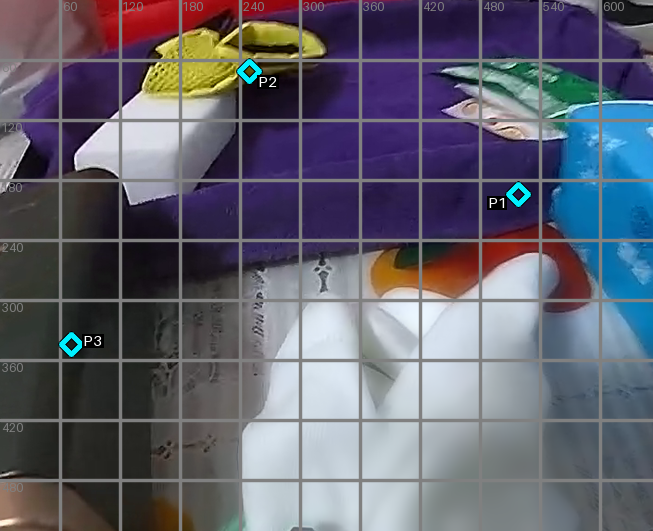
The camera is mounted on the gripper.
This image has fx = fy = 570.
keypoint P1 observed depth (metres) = 0.210
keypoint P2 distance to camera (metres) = 0.251
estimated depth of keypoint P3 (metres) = 0.126
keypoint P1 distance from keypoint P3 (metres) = 0.164
